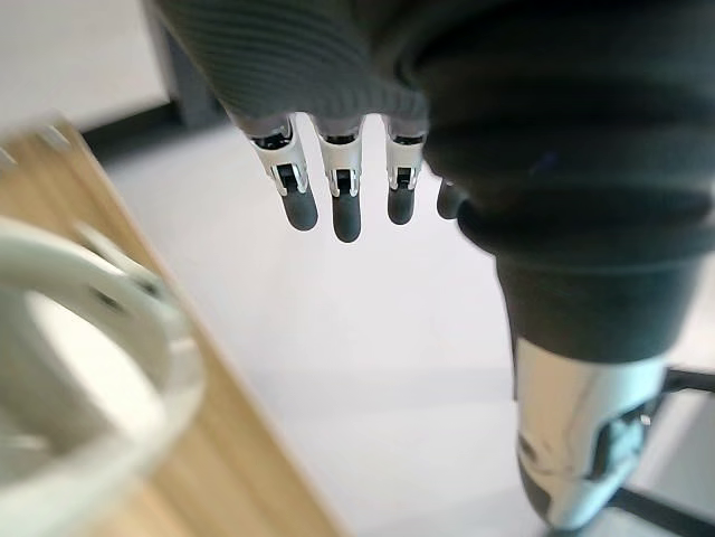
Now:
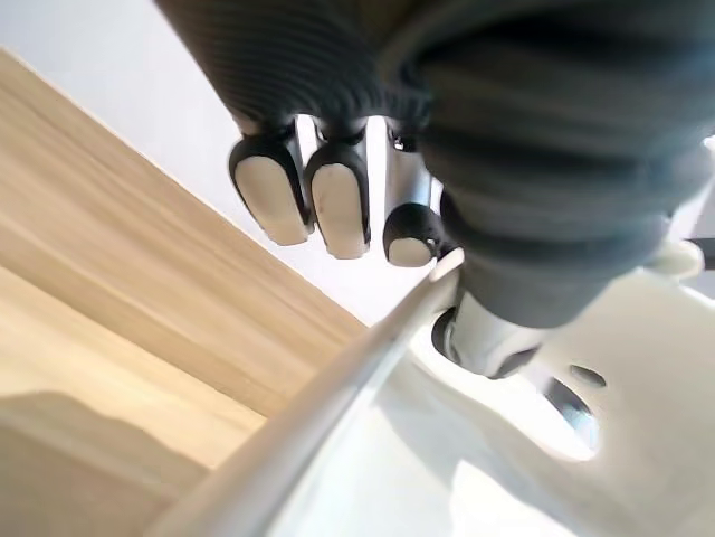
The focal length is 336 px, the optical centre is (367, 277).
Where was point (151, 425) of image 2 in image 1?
out of view
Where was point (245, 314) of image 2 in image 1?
[252, 493]
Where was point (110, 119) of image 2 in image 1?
[216, 314]
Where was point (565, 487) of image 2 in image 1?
out of view
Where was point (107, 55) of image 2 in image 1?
[230, 275]
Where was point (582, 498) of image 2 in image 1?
out of view
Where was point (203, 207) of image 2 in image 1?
[253, 409]
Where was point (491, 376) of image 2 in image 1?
on the gripper
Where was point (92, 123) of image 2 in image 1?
[209, 348]
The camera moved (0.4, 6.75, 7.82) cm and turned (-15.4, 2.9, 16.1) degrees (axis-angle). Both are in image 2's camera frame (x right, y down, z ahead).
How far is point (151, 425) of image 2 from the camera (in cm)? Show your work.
Same point in image 1: out of view, so can't triangulate
Estimated depth ≈ 10.7 cm
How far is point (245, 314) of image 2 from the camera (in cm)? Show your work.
Same point in image 1: (252, 493)
Lens distortion: small
With the camera's turn undone = (252, 493) rotated by (15.4, -2.9, -16.1) degrees = (295, 406)
Parallax in y = 406 - 314 = 92 px
Pixels from centre = 406 - 277 = 129 px
Depth = (focal length * move down - pixels from centre * move ahead) / parallax = (336 * 6.75 - 129 * 7.82) / 92 = (2268 - 1008.78) / 92 = 1259.22 / 92 = 13.7 cm
